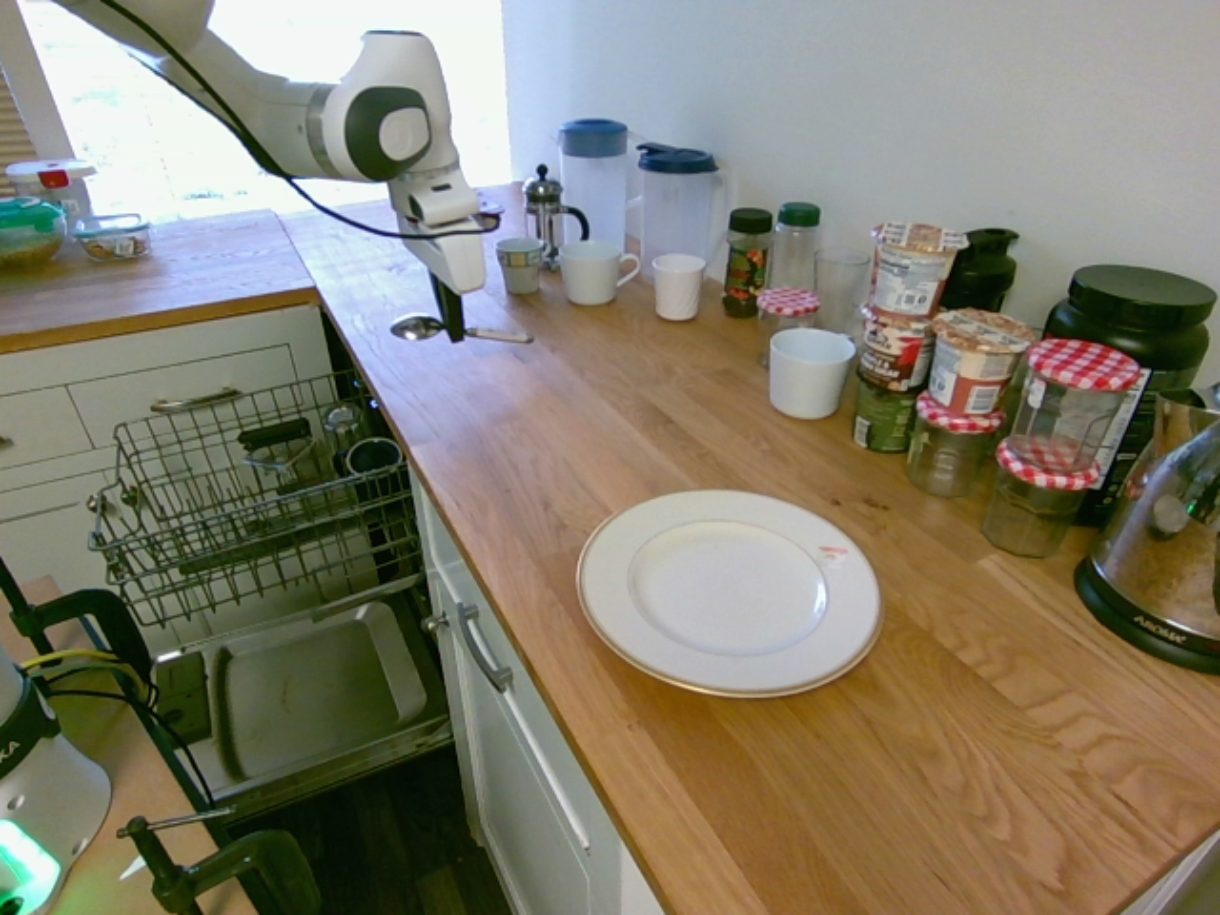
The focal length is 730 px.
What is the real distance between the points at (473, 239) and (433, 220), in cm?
4.7
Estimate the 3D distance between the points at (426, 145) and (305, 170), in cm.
12.3
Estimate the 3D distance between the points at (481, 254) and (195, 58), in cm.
30.3
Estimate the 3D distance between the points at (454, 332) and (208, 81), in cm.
36.9
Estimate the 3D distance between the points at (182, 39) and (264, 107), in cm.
18.4
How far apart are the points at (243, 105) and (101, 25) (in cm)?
18.6
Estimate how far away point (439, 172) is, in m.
0.794
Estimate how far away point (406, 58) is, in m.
0.723
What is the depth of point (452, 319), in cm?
92.0
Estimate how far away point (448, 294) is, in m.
0.894
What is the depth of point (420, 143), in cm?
73.4
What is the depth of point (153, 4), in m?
0.498
